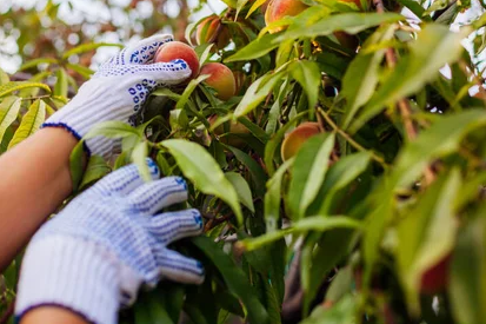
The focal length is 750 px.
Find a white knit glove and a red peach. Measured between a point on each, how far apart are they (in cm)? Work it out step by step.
White knit glove: pixel (119, 92), depth ≈ 107.5 cm
Red peach: pixel (178, 53), depth ≈ 114.6 cm
Offset in the image plane ≈ 10.2 cm
Depth offset = 114.6 - 107.5 = 7.1 cm
Straight-line distance = √(offset in the image plane² + depth offset²) = √(10.2² + 7.1²) = 12.4 cm
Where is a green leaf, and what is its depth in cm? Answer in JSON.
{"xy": [427, 235], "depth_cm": 61.1}
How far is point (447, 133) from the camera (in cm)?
64.2
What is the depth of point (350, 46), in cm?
99.8
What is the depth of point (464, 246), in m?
0.615
